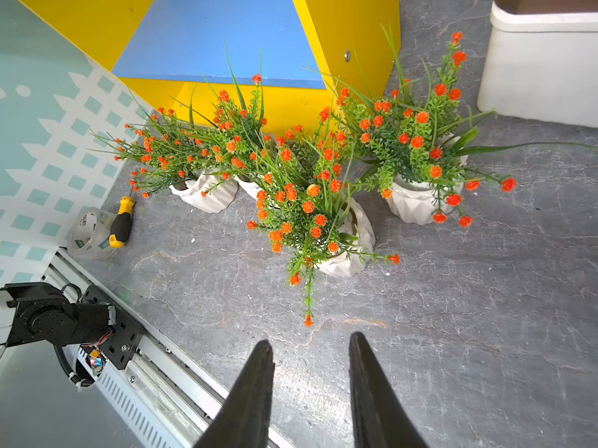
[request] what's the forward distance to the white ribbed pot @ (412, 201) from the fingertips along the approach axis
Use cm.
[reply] 18.6
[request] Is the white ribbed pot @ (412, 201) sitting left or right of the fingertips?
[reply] right
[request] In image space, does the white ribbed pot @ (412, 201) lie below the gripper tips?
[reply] no
